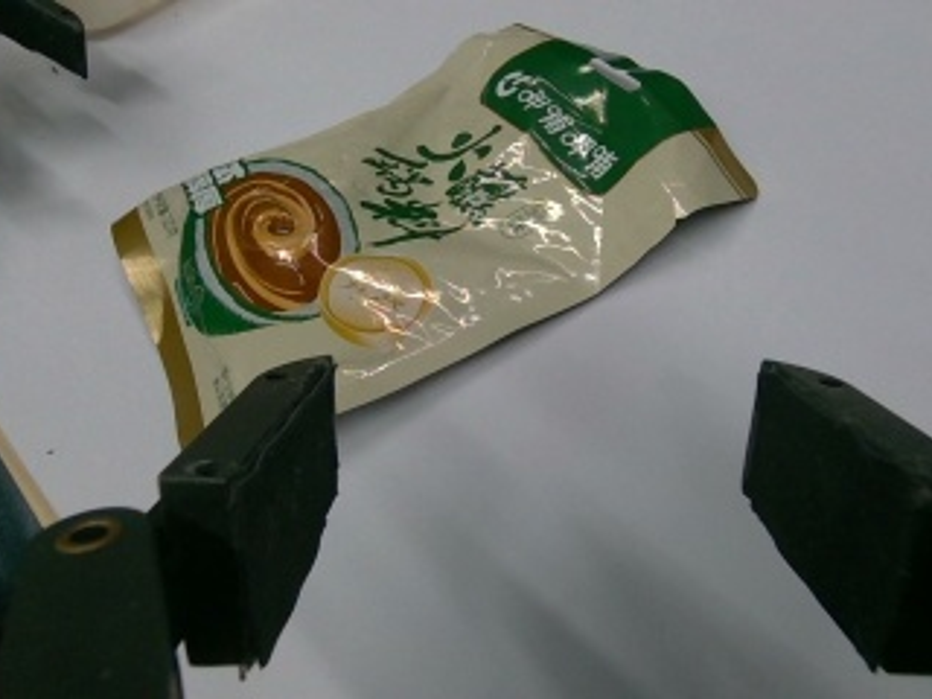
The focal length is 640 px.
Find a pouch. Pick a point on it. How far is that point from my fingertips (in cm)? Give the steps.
Where the fingertips would meet: pixel (529, 386), depth ≈ 11.2 cm
Pouch: pixel (417, 219), depth ≈ 18.8 cm
Ahead = object depth - fingertip depth = 18.8 - 11.2 = 7.6 cm
Right of the fingertips ≈ -2.7 cm
Down from the fingertips ≈ -4.5 cm
Straight-line distance = √(ahead² + right² + down²) = √(7.6² + (-2.7)² + (-4.5)²) = 9.2 cm
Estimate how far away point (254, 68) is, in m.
0.29
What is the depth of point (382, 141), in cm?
21.2
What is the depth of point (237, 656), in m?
0.07
